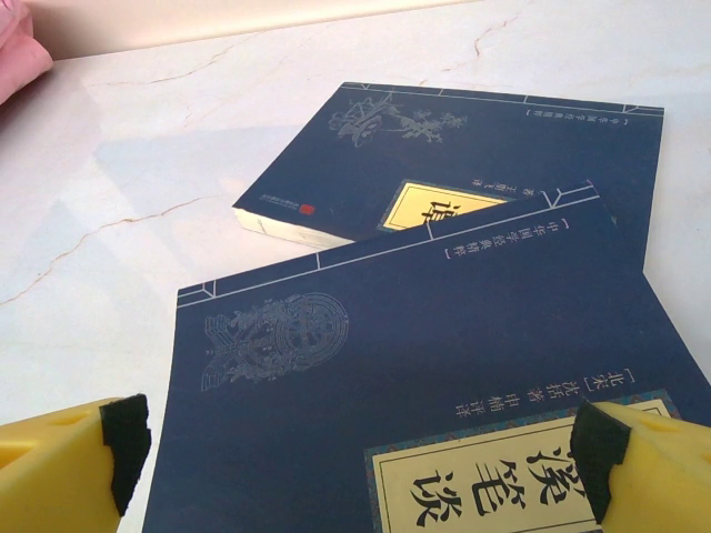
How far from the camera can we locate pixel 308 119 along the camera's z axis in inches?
11.22

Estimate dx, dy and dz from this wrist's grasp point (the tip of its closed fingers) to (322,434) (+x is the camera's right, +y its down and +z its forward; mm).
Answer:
(-12, 25, 57)

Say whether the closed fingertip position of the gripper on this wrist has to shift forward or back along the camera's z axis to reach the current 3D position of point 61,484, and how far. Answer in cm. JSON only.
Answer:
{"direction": "back", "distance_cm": 2.4}

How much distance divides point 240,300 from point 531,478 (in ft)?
0.424

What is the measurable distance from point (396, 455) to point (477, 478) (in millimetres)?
26

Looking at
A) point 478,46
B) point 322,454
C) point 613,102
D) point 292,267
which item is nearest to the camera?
point 322,454

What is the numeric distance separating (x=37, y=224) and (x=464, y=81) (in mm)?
285

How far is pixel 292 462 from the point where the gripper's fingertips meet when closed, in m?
0.066

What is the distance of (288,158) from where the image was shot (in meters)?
0.248

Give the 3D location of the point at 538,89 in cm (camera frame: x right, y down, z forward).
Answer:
(11.0, -10.5, 25.7)

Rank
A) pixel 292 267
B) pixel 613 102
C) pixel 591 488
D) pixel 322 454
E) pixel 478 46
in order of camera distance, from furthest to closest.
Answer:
pixel 478 46, pixel 613 102, pixel 292 267, pixel 322 454, pixel 591 488

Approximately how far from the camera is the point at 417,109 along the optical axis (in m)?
0.258

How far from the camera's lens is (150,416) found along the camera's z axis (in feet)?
0.577

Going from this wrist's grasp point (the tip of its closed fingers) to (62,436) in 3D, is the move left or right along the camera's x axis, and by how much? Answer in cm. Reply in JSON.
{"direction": "left", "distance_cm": 5.0}

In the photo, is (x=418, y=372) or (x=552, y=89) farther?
(x=552, y=89)

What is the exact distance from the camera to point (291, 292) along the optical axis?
7.39 inches

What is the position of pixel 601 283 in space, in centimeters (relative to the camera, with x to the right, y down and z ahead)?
(9.2, 0.6, 16.1)

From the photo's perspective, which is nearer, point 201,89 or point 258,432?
point 258,432

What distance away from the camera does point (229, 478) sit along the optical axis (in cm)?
14.8

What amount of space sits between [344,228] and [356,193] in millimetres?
24

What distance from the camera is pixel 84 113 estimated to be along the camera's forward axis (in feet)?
1.157

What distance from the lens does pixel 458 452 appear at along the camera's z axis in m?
0.139

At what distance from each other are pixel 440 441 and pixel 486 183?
0.409 feet

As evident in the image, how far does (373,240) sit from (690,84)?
19.8 cm

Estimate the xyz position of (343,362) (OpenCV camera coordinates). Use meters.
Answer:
(-0.004, 0.036, 0.165)

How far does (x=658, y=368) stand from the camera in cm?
14.1

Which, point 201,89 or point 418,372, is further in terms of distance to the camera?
point 201,89
